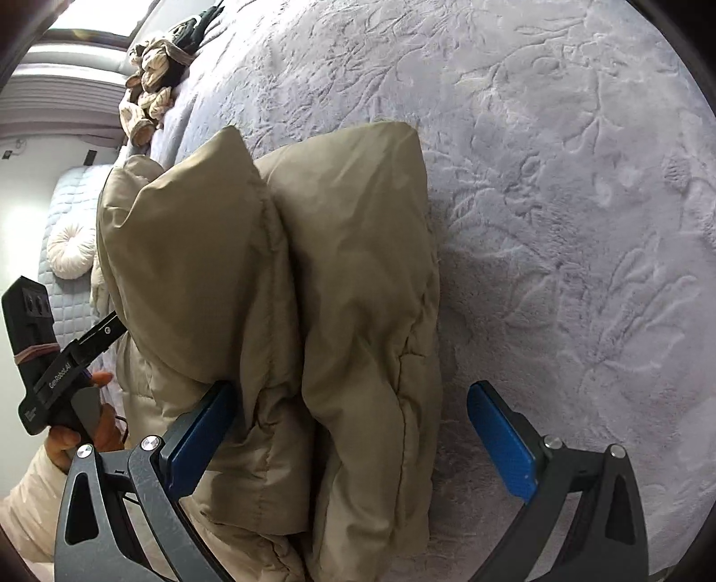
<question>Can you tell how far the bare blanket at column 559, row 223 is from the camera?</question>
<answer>96 millimetres</answer>
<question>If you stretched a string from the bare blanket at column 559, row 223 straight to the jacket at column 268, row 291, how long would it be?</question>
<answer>128 millimetres</answer>
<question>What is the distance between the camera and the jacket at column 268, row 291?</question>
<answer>98 millimetres</answer>
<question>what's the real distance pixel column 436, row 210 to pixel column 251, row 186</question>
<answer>86 millimetres</answer>
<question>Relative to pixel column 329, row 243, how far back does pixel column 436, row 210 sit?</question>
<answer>34 millimetres</answer>
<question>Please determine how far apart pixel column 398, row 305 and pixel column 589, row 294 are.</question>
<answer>88 millimetres</answer>
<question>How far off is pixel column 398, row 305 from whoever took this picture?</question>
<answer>95 millimetres</answer>
